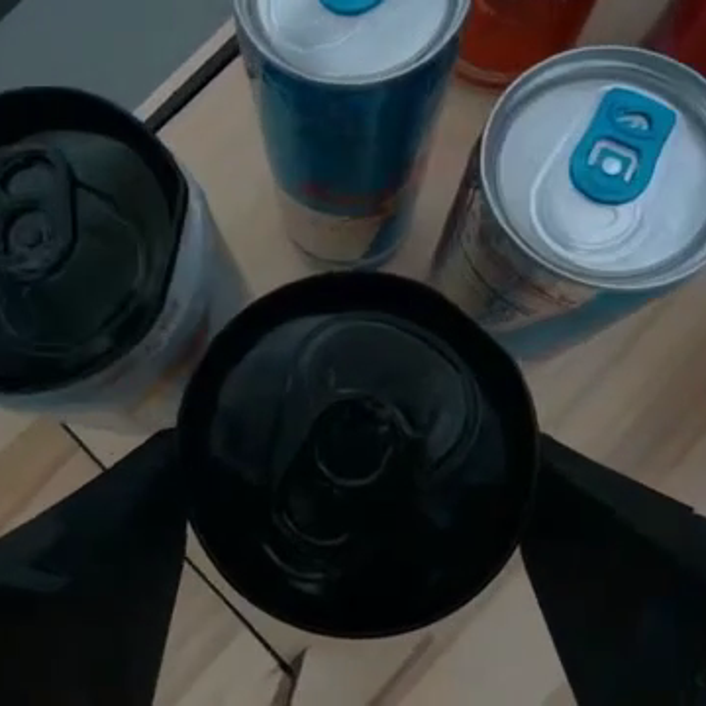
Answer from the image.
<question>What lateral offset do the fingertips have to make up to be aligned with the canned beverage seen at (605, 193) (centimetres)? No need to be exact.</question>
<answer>It comes to 4 centimetres right.</answer>
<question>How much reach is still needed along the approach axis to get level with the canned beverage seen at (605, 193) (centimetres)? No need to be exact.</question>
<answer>Something like 2 centimetres.</answer>
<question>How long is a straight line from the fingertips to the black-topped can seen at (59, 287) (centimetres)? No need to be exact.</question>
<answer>The black-topped can seen at (59, 287) is 6 centimetres away.</answer>
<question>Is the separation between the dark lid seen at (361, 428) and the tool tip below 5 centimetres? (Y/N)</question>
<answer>Y</answer>
